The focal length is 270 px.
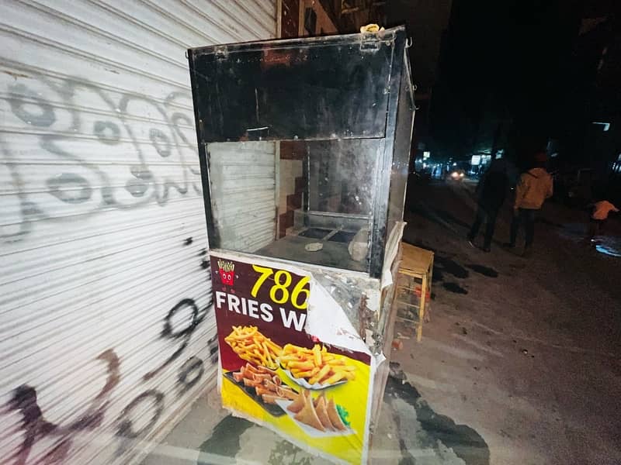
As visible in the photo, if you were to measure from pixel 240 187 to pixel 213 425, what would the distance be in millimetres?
2146

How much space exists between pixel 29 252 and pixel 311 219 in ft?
8.78

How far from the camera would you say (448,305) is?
4.47m

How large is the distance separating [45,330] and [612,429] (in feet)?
14.6

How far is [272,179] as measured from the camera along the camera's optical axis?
3.18 m

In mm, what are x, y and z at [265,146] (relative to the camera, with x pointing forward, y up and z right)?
(2938, 929, -488)

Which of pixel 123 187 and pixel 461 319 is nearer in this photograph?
pixel 123 187

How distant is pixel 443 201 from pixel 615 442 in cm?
1489

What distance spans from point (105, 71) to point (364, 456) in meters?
2.98

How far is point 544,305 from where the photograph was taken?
4.53 metres

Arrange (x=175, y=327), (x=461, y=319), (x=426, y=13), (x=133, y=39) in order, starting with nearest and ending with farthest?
1. (x=133, y=39)
2. (x=175, y=327)
3. (x=461, y=319)
4. (x=426, y=13)

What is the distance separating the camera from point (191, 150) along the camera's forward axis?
2115 mm

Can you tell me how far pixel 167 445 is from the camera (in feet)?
7.33

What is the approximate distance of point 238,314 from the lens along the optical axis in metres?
2.07

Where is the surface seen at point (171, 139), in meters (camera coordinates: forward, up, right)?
(1.93, 0.66, -0.99)

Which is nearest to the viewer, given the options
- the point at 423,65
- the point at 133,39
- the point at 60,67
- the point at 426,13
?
the point at 60,67

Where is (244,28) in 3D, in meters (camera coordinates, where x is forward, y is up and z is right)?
(2.44, 1.83, -0.59)

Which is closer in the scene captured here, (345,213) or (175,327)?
(175,327)

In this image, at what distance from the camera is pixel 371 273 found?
162cm

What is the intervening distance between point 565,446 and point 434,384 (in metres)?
1.06

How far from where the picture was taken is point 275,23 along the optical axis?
9.41 feet

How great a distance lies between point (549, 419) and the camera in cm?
258
